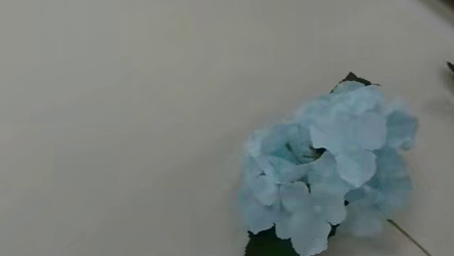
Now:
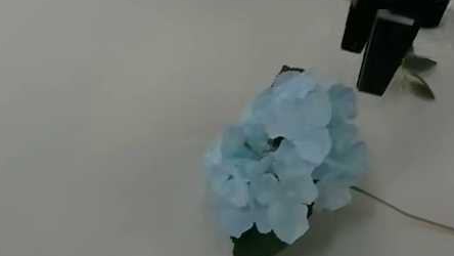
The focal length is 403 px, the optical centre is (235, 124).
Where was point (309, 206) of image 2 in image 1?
[333, 226]
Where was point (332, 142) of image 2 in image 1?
[376, 169]
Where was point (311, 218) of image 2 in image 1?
[332, 239]
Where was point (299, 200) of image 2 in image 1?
[324, 217]
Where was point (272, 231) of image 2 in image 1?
[289, 240]
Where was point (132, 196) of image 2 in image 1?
[164, 163]
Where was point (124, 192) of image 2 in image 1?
[158, 157]
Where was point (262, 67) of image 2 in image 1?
[328, 67]
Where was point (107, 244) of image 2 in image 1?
[129, 203]
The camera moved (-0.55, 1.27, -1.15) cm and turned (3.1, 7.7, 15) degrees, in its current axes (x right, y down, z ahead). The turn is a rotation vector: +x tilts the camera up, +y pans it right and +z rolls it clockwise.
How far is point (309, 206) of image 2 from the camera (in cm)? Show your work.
In image 1: (333, 226)
Lens distortion: small
Without the rotation = (333, 226) rotated by (-3.1, -7.7, -15) degrees = (304, 225)
Shift in y = 225 - 206 = 19 px
Pixels from centre = 225 - 124 = 101 px
Depth = (focal length · move down - pixels from centre · move ahead) / shift = (403 · 1.27 - 101 · (-1.15)) / 19 = (511.81 - (-116.15)) / 19 = 627.96 / 19 = 33.1 cm
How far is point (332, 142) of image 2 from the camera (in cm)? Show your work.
In image 1: (376, 169)
Lens distortion: small
Without the rotation = (376, 169) rotated by (-3.1, -7.7, -15) degrees = (328, 159)
Shift in y = 159 - 142 = 17 px
Pixels from centre = 159 - 124 = 35 px
Depth = (focal length · move down - pixels from centre · move ahead) / shift = (403 · 1.27 - 35 · (-1.15)) / 17 = (511.81 - (-40.25)) / 17 = 552.06 / 17 = 32.5 cm
